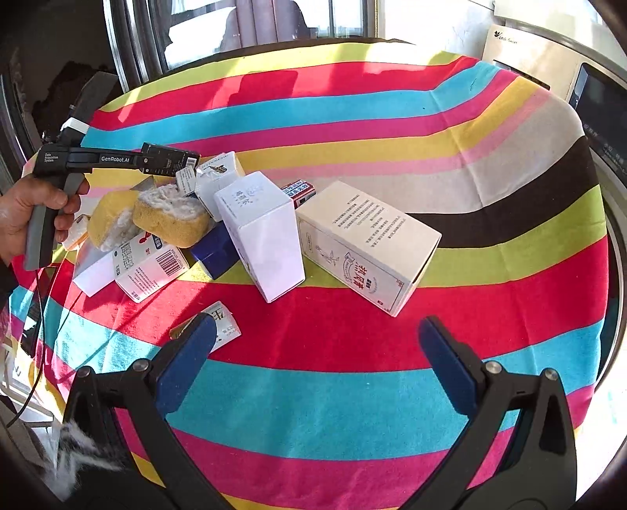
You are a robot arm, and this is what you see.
> Which one is deeper in the image, the spot at pixel [497, 219] or the spot at pixel [417, 189]?
The spot at pixel [417, 189].
> Can you tell if the spot at pixel [385, 71] is more than 20 in away from the camera?
No.
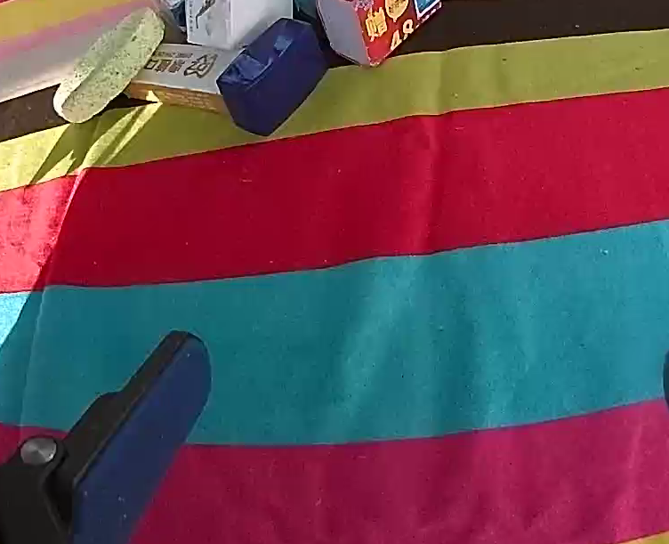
> Which one is deeper in the image, the spot at pixel [336, 388] or the spot at pixel [71, 250]?
The spot at pixel [71, 250].
> Can you tell if the spot at pixel [237, 93] is more than 5.7 in away from the camera?
Yes.
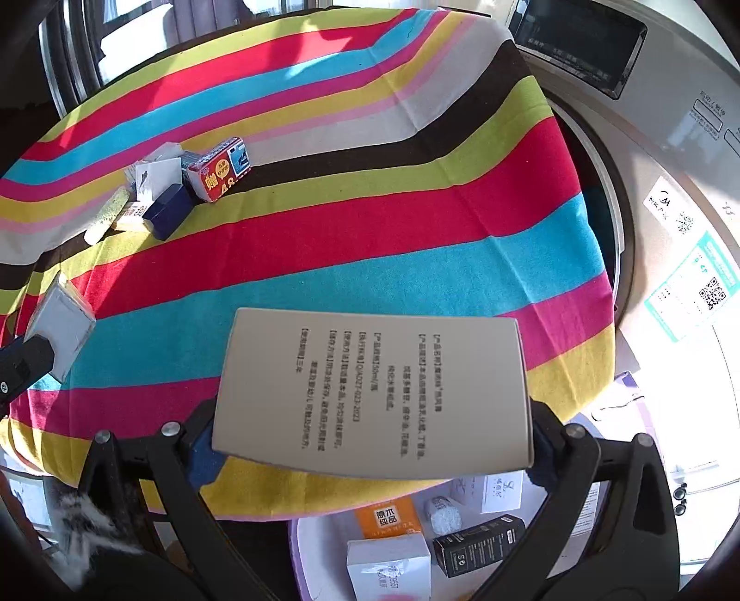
> Which one is deeper in the image, the spot at pixel [551, 376] or the spot at pixel [334, 371]?
The spot at pixel [551, 376].
> Can you tell if the spot at pixel [212, 364] is more than 8 in away from the camera?
No.
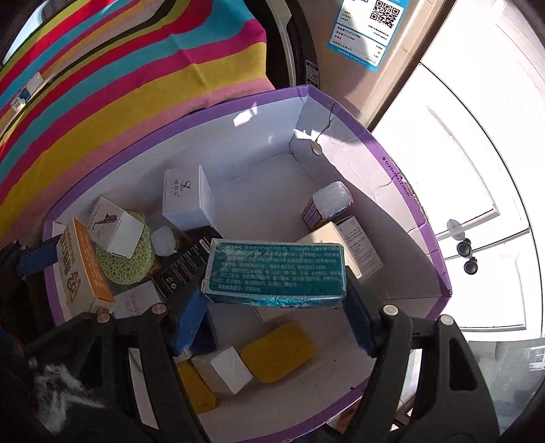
> Which one is deeper in the image, the spot at pixel [222, 282] or the spot at pixel [315, 78]?
The spot at pixel [315, 78].
> Can you tell if the spot at pixel [298, 158] is more than 5 in away from the camera?
Yes.
